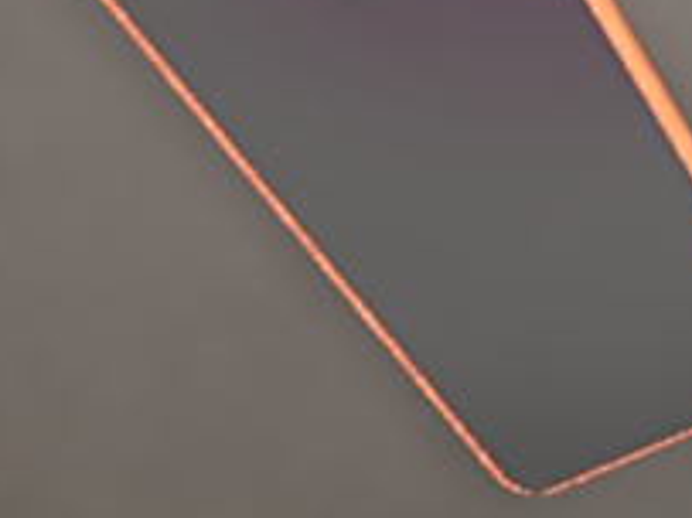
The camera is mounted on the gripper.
Question: Say the depth of the phone seen at 444,100. Give it in cm.
Answer: 22.1 centimeters.

Question: Distance from camera to the spot at pixel 138,509: does it exceed 14 centimeters?
Answer: Yes.

Question: Is the spot at pixel 124,410 more than 40 centimeters from where the picture was taken?
Answer: No.

Question: Work out how far the phone seen at 444,100 is from the spot at pixel 90,165. Give it in cm.
Answer: 6.7 centimeters.

